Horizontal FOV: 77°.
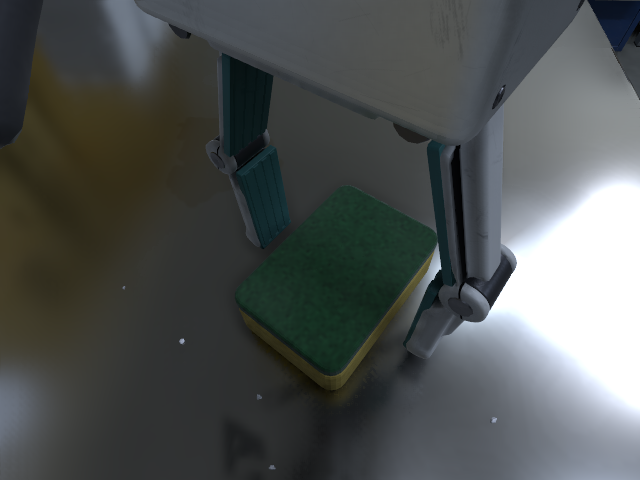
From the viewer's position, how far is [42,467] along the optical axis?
18.1 centimetres

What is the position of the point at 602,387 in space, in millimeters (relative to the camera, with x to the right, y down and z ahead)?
(136, 71, 192)

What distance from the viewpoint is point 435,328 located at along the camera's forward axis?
0.517ft

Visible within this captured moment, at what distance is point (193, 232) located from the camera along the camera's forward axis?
256 mm

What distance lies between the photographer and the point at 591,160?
0.279 meters

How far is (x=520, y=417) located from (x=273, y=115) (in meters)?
0.262

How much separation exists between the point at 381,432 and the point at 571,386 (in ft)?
0.312

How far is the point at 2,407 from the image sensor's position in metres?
0.197

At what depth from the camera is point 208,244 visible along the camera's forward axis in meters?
0.250

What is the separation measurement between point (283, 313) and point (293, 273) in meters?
0.022

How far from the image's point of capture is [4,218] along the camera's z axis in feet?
0.882

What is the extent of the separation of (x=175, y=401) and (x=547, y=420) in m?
0.176

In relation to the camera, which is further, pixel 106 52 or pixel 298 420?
pixel 106 52

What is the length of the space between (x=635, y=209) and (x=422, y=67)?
0.264 metres

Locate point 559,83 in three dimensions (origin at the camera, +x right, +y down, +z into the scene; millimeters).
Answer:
(198, -130, 332)

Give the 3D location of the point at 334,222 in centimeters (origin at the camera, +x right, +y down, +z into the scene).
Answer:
(0.8, -0.9, 21.6)

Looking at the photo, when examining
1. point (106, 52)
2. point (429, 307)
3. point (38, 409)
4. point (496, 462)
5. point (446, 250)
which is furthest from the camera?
point (106, 52)

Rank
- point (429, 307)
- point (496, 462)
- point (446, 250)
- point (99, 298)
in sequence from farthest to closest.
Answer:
1. point (99, 298)
2. point (496, 462)
3. point (429, 307)
4. point (446, 250)

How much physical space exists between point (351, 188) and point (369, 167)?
61 mm

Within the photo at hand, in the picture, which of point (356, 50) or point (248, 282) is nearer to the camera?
point (356, 50)

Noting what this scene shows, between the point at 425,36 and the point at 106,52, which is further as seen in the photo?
the point at 106,52

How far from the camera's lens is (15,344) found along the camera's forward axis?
0.710ft

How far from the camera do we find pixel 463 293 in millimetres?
128
